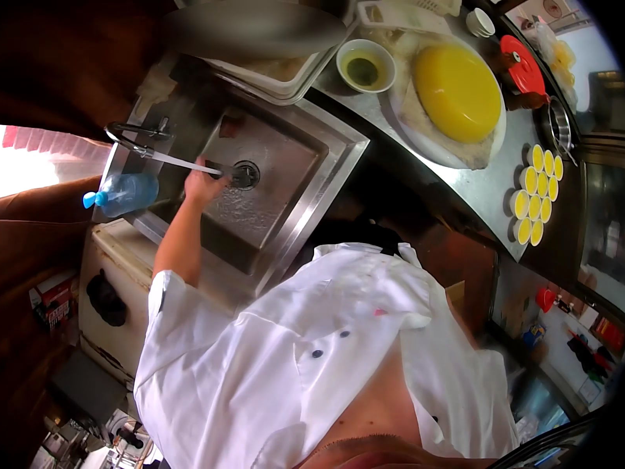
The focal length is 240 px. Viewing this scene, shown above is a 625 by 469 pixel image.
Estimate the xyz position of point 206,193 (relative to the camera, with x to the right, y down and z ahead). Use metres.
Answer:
(-0.264, -0.103, 0.551)

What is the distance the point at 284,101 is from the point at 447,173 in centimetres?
54.1

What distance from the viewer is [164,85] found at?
441 mm

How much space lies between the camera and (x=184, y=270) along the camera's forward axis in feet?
1.343

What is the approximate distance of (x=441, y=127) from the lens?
0.546 meters

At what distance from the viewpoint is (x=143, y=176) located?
1.798ft

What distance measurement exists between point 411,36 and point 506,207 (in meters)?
0.709

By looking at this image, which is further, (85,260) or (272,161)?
(272,161)

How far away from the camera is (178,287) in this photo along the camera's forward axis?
0.340m

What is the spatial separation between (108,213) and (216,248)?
51.4cm

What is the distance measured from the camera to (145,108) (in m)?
0.438

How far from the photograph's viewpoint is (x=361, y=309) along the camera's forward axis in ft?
1.058

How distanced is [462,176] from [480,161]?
3.56 inches

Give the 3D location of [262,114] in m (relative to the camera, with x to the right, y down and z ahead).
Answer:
(-0.179, -0.448, 0.801)

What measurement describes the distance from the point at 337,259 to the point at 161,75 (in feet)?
2.033

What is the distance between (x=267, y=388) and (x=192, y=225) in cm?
40.5

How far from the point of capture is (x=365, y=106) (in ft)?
1.943

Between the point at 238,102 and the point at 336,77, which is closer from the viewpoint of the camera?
the point at 336,77

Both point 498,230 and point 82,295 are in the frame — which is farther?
point 498,230

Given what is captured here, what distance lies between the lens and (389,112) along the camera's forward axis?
60.7 centimetres

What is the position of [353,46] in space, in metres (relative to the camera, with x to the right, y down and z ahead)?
(0.118, -0.461, 0.456)
